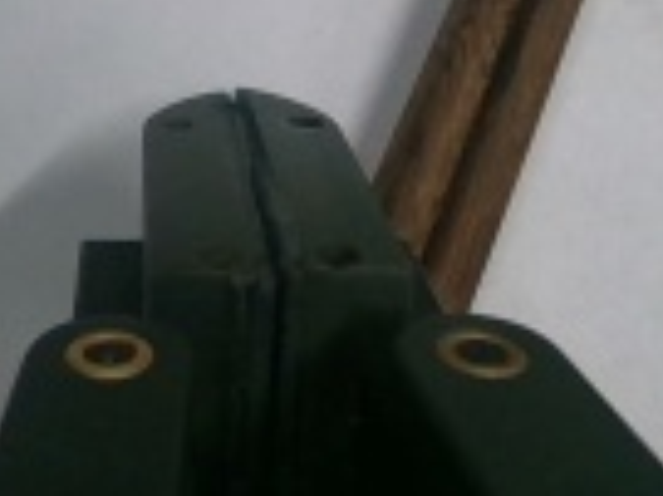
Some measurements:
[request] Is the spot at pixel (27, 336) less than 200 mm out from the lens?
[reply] yes
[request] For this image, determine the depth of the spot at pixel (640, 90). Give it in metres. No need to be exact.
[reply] 0.14 m
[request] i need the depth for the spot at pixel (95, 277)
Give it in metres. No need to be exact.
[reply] 0.08 m
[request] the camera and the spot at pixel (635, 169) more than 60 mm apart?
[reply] yes
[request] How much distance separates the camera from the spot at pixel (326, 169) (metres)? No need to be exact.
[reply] 0.09 m
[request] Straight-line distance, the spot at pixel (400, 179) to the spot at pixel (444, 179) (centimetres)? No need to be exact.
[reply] 1 cm
